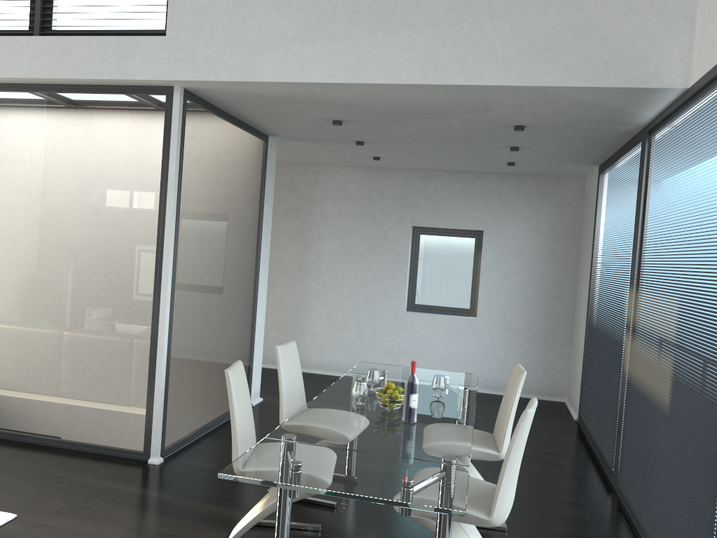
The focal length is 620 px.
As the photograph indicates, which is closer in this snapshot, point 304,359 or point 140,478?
point 140,478

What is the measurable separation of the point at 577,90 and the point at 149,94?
115 inches

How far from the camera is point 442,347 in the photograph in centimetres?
777

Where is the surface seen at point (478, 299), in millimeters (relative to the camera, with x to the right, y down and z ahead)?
(1484, 376, 7673)

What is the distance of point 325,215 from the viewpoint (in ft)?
26.4

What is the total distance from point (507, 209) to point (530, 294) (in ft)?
3.51

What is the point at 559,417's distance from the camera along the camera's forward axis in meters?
6.70

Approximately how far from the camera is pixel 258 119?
5369mm

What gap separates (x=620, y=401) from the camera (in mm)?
4672

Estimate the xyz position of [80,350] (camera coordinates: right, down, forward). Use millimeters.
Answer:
(-2061, 604, 4597)

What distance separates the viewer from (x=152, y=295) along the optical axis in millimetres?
4469

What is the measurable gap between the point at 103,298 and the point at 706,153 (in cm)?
400

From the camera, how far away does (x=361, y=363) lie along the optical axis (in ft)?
16.3

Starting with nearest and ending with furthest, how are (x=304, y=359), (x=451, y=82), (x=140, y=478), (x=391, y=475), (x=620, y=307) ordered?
(x=391, y=475)
(x=451, y=82)
(x=140, y=478)
(x=620, y=307)
(x=304, y=359)

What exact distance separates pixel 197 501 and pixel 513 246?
502cm

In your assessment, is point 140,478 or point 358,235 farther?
point 358,235

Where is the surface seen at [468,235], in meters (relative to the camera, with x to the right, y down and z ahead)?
(1.39, -0.43, 7.89)

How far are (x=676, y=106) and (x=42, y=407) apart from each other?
15.9 feet

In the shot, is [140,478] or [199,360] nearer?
[140,478]

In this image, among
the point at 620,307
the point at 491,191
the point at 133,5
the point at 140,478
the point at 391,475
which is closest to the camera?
the point at 391,475

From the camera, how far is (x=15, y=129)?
4.69m

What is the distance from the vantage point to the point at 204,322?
5069 mm

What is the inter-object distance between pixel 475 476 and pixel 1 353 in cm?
362
